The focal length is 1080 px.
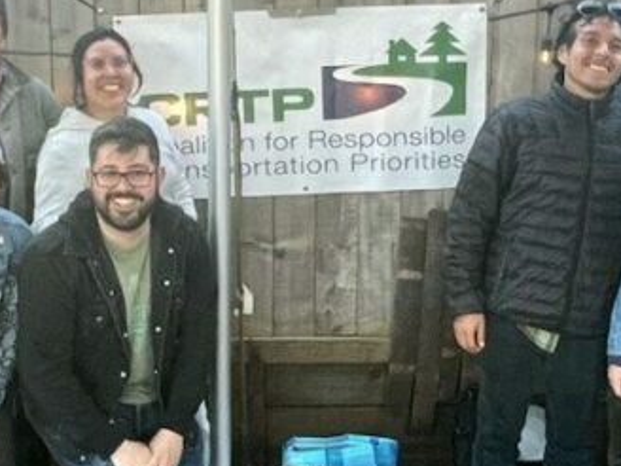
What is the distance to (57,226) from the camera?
2.61 metres

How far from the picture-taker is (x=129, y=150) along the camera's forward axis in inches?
102

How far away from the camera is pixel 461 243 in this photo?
306cm

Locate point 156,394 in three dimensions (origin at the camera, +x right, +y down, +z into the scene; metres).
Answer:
(-0.39, 0.41, 2.75)

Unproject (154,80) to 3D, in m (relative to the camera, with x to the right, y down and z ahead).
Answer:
(-0.51, -0.50, 3.53)

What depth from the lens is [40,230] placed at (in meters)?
2.83

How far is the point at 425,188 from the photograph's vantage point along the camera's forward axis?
12.1 feet

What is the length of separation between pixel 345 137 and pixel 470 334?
88 centimetres

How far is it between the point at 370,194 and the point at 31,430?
1349 millimetres

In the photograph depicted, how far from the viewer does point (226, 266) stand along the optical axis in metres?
2.89

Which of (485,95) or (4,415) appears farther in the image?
(485,95)

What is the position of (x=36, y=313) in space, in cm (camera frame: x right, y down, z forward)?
(-65, 19, 256)

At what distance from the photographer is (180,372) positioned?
2761 millimetres

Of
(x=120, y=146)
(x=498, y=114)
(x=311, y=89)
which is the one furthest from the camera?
(x=311, y=89)

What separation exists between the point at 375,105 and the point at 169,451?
144cm

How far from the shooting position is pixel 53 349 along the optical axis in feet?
8.45

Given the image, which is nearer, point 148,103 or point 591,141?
point 591,141

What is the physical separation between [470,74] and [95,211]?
1.50m

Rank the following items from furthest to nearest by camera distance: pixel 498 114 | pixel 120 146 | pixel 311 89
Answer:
pixel 311 89, pixel 498 114, pixel 120 146

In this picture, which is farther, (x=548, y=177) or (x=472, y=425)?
(x=472, y=425)

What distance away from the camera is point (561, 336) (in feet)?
10.0

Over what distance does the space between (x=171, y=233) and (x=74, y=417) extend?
509 millimetres

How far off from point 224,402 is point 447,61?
137 cm
